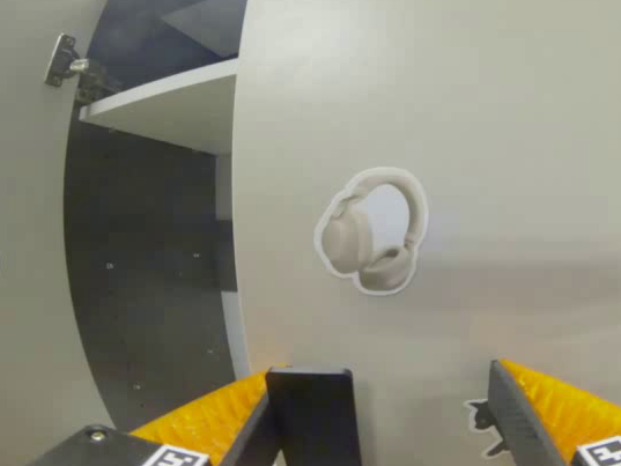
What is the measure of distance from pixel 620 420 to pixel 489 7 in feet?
0.663

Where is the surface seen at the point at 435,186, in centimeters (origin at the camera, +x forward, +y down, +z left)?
(14.0, -2.1, -4.9)

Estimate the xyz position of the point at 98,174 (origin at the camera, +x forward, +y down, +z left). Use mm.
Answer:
(339, -63, 224)

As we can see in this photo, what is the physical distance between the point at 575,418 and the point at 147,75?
0.489 meters

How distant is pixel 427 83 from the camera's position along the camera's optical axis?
140 millimetres

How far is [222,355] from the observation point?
51.1 centimetres

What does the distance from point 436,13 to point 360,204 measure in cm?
11.0

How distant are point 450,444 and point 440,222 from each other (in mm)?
118

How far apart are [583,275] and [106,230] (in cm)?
39.8

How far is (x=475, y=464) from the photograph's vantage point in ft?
0.440

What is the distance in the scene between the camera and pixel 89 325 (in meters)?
0.310

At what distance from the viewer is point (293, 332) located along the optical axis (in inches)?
6.07

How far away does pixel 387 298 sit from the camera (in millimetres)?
145

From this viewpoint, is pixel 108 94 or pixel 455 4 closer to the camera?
pixel 455 4

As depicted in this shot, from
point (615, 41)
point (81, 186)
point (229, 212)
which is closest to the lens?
point (615, 41)

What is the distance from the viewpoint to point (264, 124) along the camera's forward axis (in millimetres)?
157

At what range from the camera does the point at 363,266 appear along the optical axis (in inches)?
5.79

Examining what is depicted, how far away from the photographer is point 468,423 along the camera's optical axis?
0.135 meters

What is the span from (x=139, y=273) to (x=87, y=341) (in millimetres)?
114

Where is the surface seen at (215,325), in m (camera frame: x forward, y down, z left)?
(0.509, 0.149, 0.140)

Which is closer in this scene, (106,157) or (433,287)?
(433,287)

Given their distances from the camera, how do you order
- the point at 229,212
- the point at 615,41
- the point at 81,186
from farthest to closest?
1. the point at 229,212
2. the point at 81,186
3. the point at 615,41

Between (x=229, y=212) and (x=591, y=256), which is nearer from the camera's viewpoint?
(x=591, y=256)
